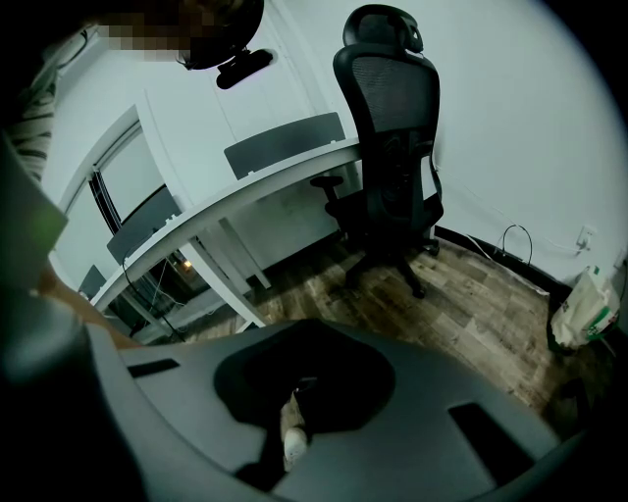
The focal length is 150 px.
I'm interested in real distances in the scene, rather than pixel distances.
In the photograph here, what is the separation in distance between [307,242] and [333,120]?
97.2 centimetres

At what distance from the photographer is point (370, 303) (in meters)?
0.76

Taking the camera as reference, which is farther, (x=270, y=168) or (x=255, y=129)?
(x=255, y=129)

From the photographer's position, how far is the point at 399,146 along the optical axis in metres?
0.44

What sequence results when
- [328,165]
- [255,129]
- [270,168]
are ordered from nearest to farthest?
[270,168]
[328,165]
[255,129]

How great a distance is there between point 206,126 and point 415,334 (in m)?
1.65

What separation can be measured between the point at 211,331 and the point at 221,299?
0.30 meters

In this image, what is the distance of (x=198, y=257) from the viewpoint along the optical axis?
1.401ft

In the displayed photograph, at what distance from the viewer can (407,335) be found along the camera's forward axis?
1.775 ft

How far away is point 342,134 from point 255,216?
2.858 ft

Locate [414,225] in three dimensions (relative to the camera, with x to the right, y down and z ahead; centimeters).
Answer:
(39.5, -8.2, 51.1)

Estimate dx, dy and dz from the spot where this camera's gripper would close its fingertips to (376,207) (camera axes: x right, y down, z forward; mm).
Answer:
(236, -196, 397)

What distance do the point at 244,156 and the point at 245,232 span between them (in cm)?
54.1

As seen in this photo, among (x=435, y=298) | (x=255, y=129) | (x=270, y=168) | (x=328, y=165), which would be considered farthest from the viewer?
(x=255, y=129)

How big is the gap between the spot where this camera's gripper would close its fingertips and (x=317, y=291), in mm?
891

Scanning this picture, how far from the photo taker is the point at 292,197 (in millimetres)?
1106

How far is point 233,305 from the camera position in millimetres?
550

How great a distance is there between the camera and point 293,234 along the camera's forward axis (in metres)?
1.23

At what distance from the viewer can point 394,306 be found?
26.91 inches

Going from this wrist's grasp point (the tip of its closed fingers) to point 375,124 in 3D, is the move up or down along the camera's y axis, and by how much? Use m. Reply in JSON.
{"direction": "up", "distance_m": 0.410}

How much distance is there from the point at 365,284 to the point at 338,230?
0.62 meters

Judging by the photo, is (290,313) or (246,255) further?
(246,255)

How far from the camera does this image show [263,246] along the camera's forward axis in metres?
1.17

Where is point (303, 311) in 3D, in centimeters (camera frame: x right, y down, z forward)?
(-5.5, 39.3, 86.8)

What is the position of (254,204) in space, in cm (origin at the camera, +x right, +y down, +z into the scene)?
(-42.2, -31.0, 102.3)

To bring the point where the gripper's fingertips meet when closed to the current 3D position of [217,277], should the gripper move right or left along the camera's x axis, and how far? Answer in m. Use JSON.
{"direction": "left", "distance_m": 0.337}

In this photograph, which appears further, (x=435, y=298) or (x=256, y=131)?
(x=256, y=131)
